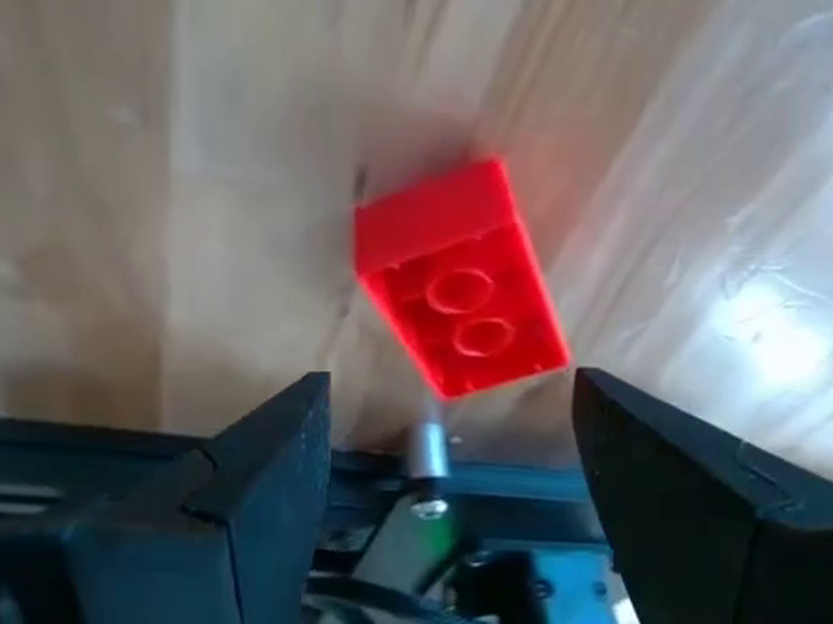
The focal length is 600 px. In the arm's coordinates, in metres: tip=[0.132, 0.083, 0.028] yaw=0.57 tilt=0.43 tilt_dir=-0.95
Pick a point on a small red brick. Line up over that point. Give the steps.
Small red brick: at (460, 303)
Going straight down, the gripper lands at: (451, 310)
Gap right in the image ~ 0.002 m
Gap up in the image ~ 0.001 m
Image right, in the arm's axes = (cos(yaw), sin(yaw)) = (cos(0.57), sin(0.57)) = (0.842, 0.540)
Image up, in the arm's axes = (-sin(yaw), cos(yaw)) = (-0.540, 0.842)
Move = gap right * image right + gap up * image up = 0.002 * (0.842, 0.540) + 0.001 * (-0.540, 0.842) = (0.001, 0.002) m
Goal = tip + move = (0.132, 0.083) + (0.001, 0.002) = (0.133, 0.085) m
Distance to move = sqrt(0.001**2 + 0.002**2) = 0.002 m
Lined up before the move (within 0.02 m)? 0.002 < 0.02, so yes
